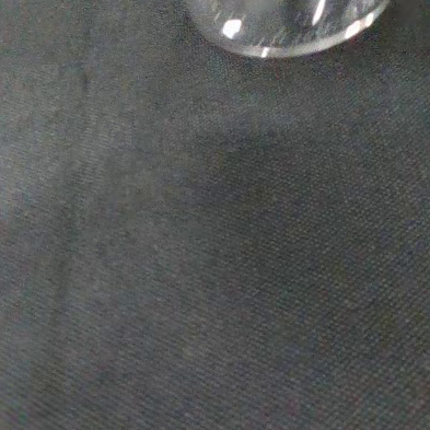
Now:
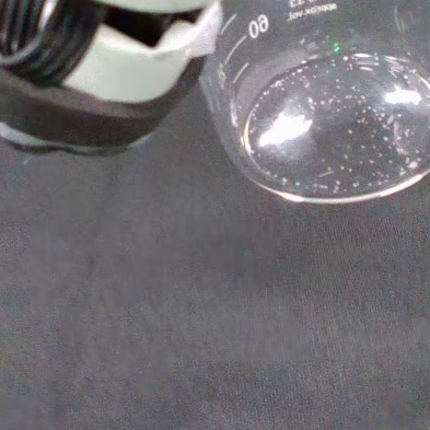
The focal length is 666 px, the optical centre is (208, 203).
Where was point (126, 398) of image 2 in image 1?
[147, 227]
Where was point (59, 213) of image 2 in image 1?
[45, 49]
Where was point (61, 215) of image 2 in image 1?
[47, 49]
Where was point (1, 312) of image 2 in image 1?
[1, 166]
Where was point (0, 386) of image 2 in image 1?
[14, 241]
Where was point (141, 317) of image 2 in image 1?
[151, 140]
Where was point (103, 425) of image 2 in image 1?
[127, 258]
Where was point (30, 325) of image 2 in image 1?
[33, 173]
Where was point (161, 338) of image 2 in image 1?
[176, 157]
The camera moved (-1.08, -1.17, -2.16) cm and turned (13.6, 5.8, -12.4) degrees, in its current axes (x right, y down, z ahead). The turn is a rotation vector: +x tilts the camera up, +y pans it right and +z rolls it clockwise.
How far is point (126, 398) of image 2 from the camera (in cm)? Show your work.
Same point in image 1: (147, 227)
Lens distortion: small
Without the rotation = (147, 227) rotated by (-13.6, -5.8, 12.4) degrees = (53, 368)
Shift in x = 53 - 126 = -73 px
Pixels from centre = 53 - 208 = -155 px
Depth = (focal length * move right - pixels from centre * move ahead) / shift = (666 * (-1.08) - (-155) * (-2.16)) / (-73) = (-719.28 - 334.8) / (-73) = -1054.08 / (-73) = 14.4 cm
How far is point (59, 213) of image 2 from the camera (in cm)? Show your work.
Same point in image 1: (45, 49)
Lens distortion: small
Without the rotation = (45, 49) rotated by (-13.6, -5.8, 12.4) degrees = (-2, 168)
Shift in x = -2 - 59 = -61 px
Pixels from centre = -2 - 208 = -210 px
Depth = (focal length * move right - pixels from centre * move ahead) / shift = (666 * (-1.08) - (-210) * (-2.16)) / (-61) = (-719.28 - 453.6) / (-61) = -1172.88 / (-61) = 19.2 cm
